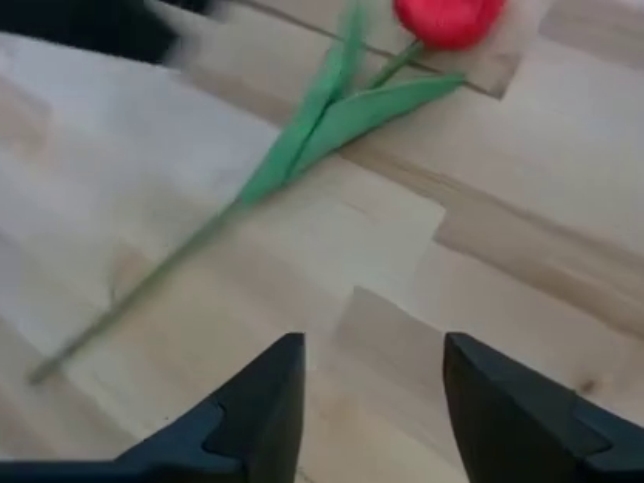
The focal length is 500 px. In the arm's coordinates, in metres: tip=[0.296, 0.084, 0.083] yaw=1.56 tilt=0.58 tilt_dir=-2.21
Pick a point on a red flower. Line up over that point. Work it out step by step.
Red flower: pixel (450, 23)
Spot straight below the gripper: (479, 317)
Offset right in the image ≈ -0.010 m
Offset up in the image ≈ 0.109 m
Image right, in the arm's axes = (cos(yaw), sin(yaw)) = (cos(1.56), sin(1.56)) = (0.011, 1.000)
Image up, in the arm's axes = (-sin(yaw), cos(yaw)) = (-1.000, 0.011)
Move = offset right × image right + offset up × image up = -0.010 × (0.011, 1.000) + 0.109 × (-1.000, 0.011) = (-0.109, -0.009) m
New position = tip + move = (0.296, 0.084) + (-0.109, -0.009) = (0.187, 0.075) m
Distance to move = √((-0.109)² + (-0.009)²) = 0.109 m
Lined up to begin with (within 0.02 m)? 0.109 ≥ 0.02, so no
